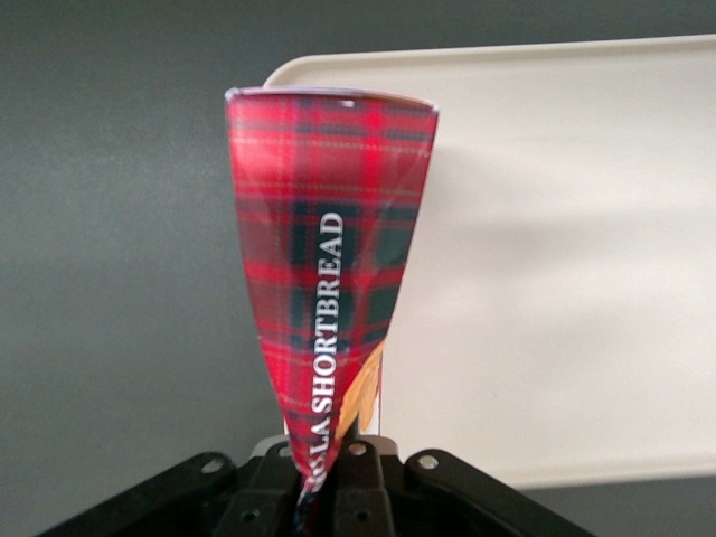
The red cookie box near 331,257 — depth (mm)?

83

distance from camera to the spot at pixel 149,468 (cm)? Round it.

28

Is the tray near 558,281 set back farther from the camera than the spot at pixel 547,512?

Yes.

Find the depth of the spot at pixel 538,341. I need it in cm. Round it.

27

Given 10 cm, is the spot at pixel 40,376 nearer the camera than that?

No.

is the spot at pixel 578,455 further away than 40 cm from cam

No.

